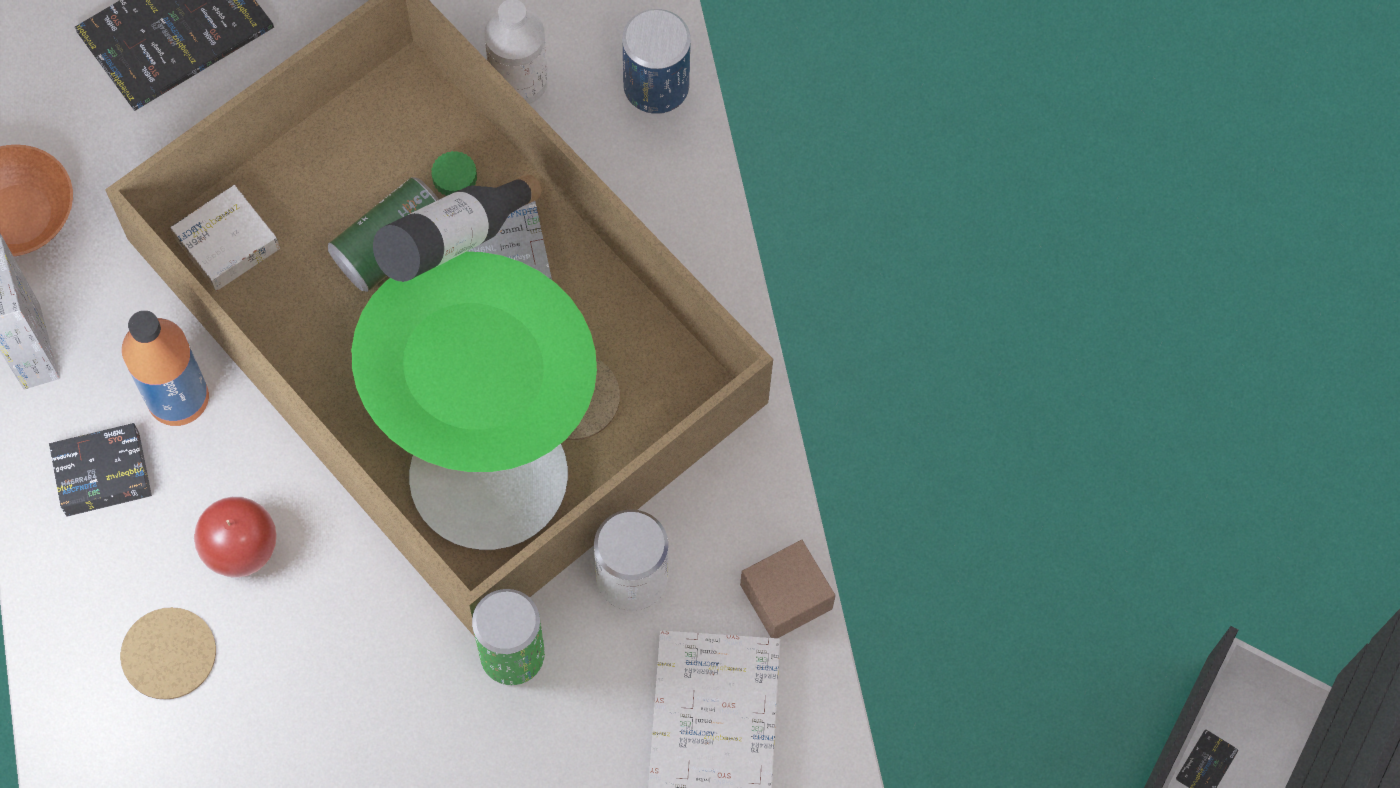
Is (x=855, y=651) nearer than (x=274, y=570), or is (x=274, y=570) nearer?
(x=274, y=570)

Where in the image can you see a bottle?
[164, 369]

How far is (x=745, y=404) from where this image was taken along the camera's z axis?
8.430ft

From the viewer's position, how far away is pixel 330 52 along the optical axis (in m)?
2.67

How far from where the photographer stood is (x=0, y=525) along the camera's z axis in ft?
8.40

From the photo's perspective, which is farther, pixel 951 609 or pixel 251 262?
pixel 951 609

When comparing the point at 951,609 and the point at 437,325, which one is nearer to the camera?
the point at 437,325

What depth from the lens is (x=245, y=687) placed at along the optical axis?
250.0cm

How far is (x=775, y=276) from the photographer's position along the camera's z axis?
371.4cm

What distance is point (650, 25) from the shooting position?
267.3 cm

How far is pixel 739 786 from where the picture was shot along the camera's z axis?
245.4 centimetres

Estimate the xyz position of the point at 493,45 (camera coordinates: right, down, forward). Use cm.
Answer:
(-22.3, -37.6, 266.2)

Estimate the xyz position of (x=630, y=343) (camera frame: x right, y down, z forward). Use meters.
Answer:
(-0.075, -0.054, 2.647)

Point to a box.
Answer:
(225,237)

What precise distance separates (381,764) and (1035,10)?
1926 millimetres

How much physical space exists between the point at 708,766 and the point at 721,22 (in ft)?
5.61

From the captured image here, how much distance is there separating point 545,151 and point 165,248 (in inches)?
16.30

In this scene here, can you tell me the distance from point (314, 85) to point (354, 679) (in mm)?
662

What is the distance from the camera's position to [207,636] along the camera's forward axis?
8.251 feet
